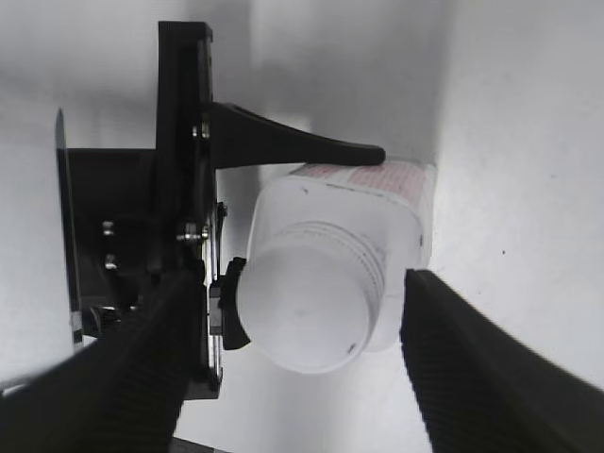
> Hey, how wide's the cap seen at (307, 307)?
roughly 3.6 cm
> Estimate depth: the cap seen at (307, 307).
roughly 12.3 cm
